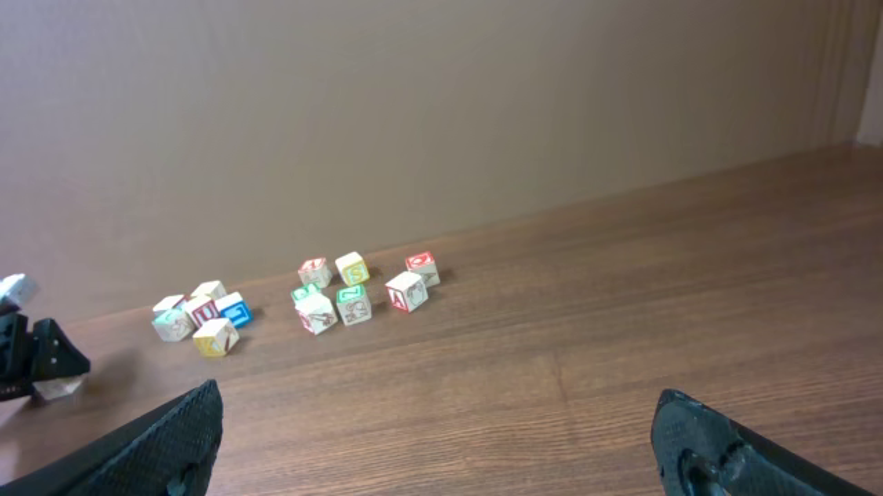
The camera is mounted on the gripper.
How far is the fingertip position from the green-faced wooden cube near (353, 305)? Roughly is fine. Use a full sentence.
The Euclidean distance from the gripper fingertips to the green-faced wooden cube near (353, 305) is 39 centimetres.

